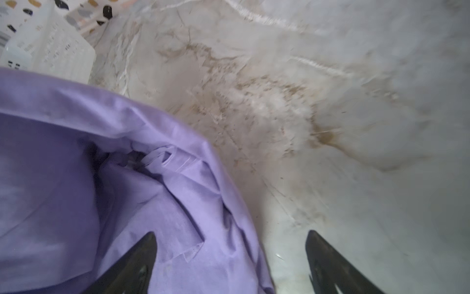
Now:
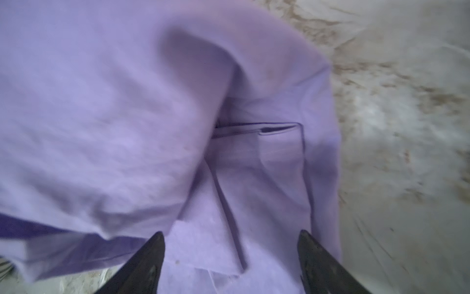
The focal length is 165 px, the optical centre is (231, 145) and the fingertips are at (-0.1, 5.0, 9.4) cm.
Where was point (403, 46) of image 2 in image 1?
[271, 63]
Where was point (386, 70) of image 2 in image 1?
[265, 80]
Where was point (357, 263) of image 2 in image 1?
[267, 206]
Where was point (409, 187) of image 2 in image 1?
[286, 148]
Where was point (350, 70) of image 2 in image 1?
[246, 85]
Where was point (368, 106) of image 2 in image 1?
[258, 105]
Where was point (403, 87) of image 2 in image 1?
[274, 88]
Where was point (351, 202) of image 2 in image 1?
[258, 169]
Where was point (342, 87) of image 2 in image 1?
[244, 97]
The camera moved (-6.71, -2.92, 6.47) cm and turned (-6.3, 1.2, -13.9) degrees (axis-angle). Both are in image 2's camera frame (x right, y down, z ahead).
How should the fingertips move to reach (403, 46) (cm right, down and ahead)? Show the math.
Match in image 1: (271, 63)
Lens distortion: small
With the camera's turn undone = (271, 63) rotated by (6.3, -1.2, 13.9) degrees = (291, 52)
Disparity in x = 291 - 403 = -112 px
Pixels from centre = 291 - 231 = 60 px
Depth = (focal length * move right - pixels from centre * move ahead) / disparity = (165 * (-6.71) - 60 * 6.47) / (-112) = (-1107.15 - 388.2) / (-112) = -1495.35 / (-112) = 13.4 cm
Right of the camera: about 14.0 cm
Down from the camera: about -7.5 cm
From the fingertips = (right, down, depth) - fingertips = (14.0, -7.5, 13.4) - (-0.1, 5.0, 9.4) = (14.1, -12.5, 4.0) cm
If I closed now, would that point be between the fingertips? no
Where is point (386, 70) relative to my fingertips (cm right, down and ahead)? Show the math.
Match in image 1: (265, 80)
Lens distortion: small
With the camera's turn undone = (265, 80) rotated by (6.3, -1.2, 13.9) degrees = (280, 69)
Disparity in x = 280 - 386 = -106 px
Pixels from centre = 280 - 231 = 49 px
Depth = (focal length * move right - pixels from centre * move ahead) / disparity = (165 * (-6.71) - 49 * 6.47) / (-106) = (-1107.15 - 317.03) / (-106) = -1424.18 / (-106) = 13.4 cm
Right of the camera: about 12.6 cm
Down from the camera: about -5.8 cm
From the fingertips = (right, down, depth) - fingertips = (12.6, -5.8, 13.4) - (-0.1, 5.0, 9.4) = (12.7, -10.8, 4.0) cm
If I closed now, would that point be between the fingertips? no
